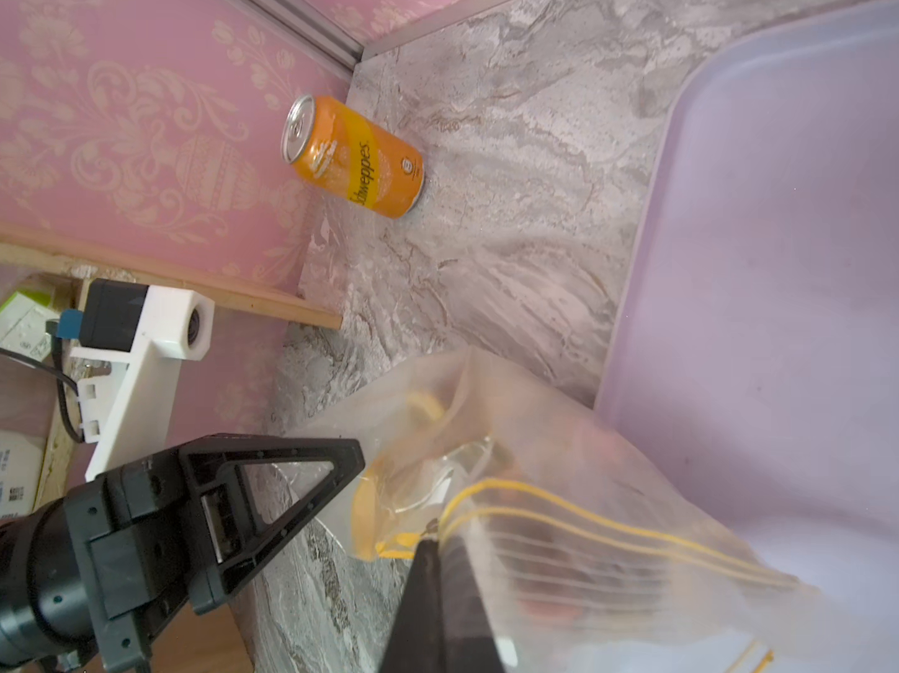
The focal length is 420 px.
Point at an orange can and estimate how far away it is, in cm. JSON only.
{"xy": [344, 155], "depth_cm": 32.7}
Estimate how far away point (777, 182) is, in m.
0.193
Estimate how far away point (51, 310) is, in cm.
33.9
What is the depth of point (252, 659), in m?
0.482
